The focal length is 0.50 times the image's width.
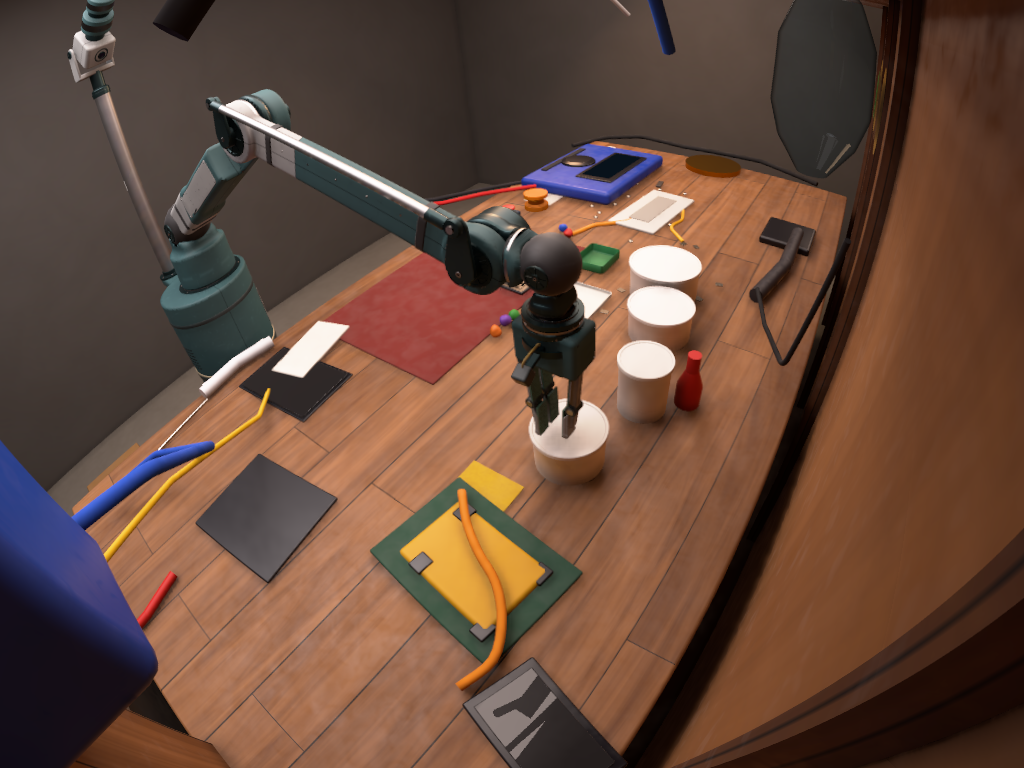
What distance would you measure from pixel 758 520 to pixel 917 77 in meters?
1.28

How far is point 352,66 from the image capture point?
8.888 ft

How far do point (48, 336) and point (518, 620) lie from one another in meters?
2.63

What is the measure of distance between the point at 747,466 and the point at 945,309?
0.70m

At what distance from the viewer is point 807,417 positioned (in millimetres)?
1107

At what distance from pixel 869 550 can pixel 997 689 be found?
9.17 inches

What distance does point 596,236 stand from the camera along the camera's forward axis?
162.6cm

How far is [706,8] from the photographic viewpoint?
2218 mm

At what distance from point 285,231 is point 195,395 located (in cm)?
113.2

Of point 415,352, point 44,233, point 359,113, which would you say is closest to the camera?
point 415,352

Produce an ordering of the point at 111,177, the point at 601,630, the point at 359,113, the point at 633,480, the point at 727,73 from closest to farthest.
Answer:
1. the point at 601,630
2. the point at 633,480
3. the point at 111,177
4. the point at 727,73
5. the point at 359,113

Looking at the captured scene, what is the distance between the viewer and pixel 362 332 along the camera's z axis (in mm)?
1340

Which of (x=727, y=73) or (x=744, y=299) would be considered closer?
(x=744, y=299)

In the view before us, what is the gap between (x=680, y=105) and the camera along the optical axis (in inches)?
107.36

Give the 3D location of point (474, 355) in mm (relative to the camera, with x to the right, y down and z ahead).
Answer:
(-90, -68, 1228)

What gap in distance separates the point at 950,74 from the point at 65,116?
2923mm

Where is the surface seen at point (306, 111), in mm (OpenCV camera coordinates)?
(-1232, -1634, 2606)

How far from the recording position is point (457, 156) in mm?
3801

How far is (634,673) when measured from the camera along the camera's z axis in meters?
0.66

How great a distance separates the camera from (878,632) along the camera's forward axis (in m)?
0.18

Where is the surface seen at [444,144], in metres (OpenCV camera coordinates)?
(-0.520, -1.846, 3.637)

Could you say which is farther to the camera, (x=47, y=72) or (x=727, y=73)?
(x=727, y=73)

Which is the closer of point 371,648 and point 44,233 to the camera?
point 371,648
